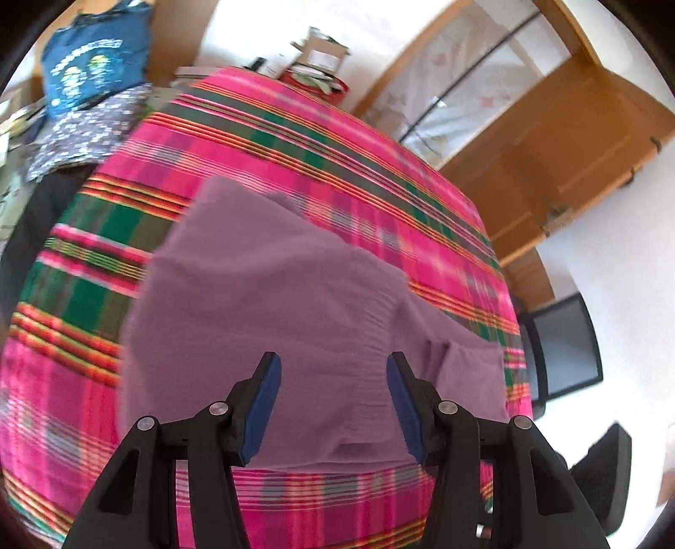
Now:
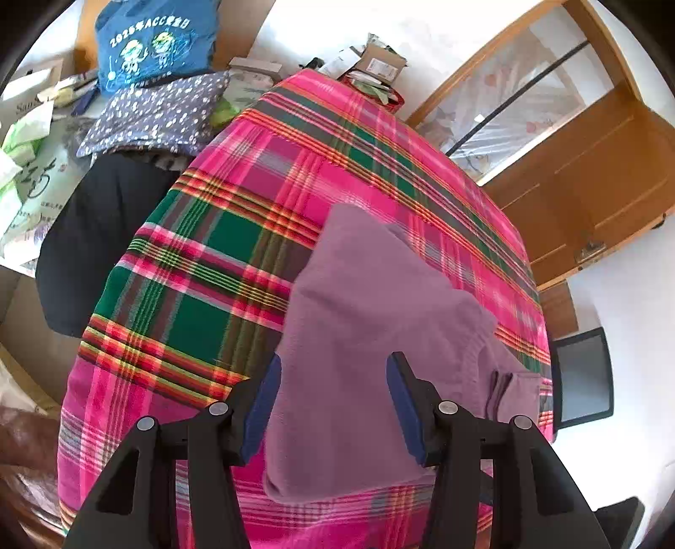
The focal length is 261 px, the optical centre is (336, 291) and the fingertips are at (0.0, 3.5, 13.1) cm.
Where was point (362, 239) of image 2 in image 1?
[225, 206]
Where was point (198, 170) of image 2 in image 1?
[100, 174]
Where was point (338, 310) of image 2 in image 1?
[190, 274]
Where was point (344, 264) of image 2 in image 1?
[201, 231]
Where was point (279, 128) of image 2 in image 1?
[180, 124]
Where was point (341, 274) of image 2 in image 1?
[195, 240]
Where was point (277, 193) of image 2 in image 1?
[165, 181]
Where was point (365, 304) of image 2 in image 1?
[217, 266]
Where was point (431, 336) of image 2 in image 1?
[312, 297]
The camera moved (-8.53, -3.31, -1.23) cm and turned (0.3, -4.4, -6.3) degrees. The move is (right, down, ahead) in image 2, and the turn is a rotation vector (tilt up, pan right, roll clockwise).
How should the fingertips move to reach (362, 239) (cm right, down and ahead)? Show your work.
Match in image 1: (225, 206)
Lens distortion: too large to triangulate
Depth by eye ≈ 20.4 cm
Right of the camera = (x − centre x) × depth ÷ focal length = (362 − 336) × 20.4 ÷ 261 = 2.0 cm
Down from the camera = (y − centre y) × depth ÷ focal length = (239 − 291) × 20.4 ÷ 261 = -4.1 cm
Offset = (right, down, depth) − fingertips = (2.0, -4.1, 20.4) − (0.0, 3.5, 13.1) = (2.0, -7.6, 7.3) cm
Between the fingers? no
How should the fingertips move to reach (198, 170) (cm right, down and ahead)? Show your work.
Match in image 1: (100, 174)
Lens distortion: too large to triangulate
Depth by eye ≈ 18.7 cm
Right of the camera ≈ -12.1 cm
Down from the camera ≈ -10.5 cm
Offset = (right, down, depth) − fingertips = (-12.1, -10.5, 18.7) − (0.0, 3.5, 13.1) = (-12.1, -14.0, 5.6) cm
Between the fingers? no
